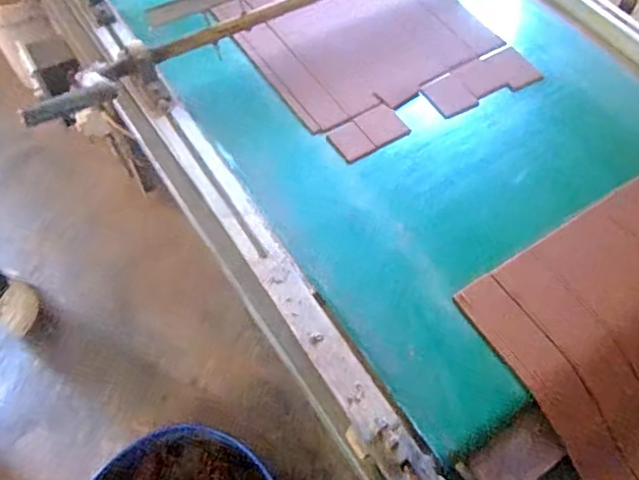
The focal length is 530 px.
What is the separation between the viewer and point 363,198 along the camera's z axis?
840 millimetres

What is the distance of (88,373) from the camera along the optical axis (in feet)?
4.884

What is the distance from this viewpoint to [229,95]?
90.9 cm

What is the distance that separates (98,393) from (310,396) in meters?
0.884

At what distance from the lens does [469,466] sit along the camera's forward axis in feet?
2.145

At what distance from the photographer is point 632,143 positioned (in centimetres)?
93.0

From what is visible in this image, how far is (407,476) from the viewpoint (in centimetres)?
60.5

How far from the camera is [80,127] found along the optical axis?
133.3 centimetres

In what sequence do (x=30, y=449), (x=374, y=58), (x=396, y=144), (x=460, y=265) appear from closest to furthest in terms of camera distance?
1. (x=460, y=265)
2. (x=396, y=144)
3. (x=374, y=58)
4. (x=30, y=449)

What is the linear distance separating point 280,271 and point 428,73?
1.708 feet

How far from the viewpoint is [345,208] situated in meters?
0.831

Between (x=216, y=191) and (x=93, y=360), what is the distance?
978 mm

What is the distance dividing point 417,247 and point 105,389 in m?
1.079

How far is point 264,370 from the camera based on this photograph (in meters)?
1.439

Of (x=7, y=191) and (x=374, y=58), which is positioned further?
(x=7, y=191)

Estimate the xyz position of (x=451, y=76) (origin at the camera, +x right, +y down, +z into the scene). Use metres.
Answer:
(0.248, -0.306, 0.987)

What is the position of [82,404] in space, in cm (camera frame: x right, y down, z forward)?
(-65.0, 45.0, 144.4)

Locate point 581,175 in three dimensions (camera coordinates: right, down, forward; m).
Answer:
(0.436, -0.107, 0.876)

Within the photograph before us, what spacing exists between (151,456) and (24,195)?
111.0 cm

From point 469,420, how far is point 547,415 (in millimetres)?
116

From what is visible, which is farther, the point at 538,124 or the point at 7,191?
the point at 7,191

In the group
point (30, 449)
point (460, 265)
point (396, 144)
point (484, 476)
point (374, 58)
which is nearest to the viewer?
point (484, 476)

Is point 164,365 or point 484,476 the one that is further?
point 164,365
